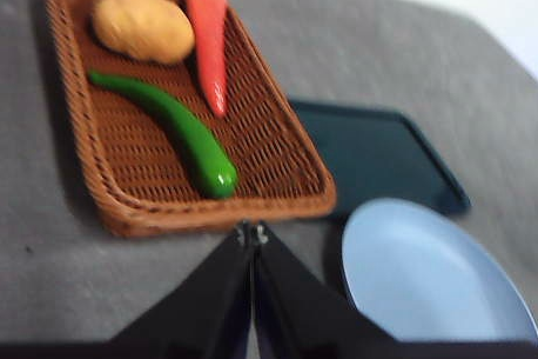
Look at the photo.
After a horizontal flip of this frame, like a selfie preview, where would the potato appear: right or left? right
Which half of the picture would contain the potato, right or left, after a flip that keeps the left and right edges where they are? left
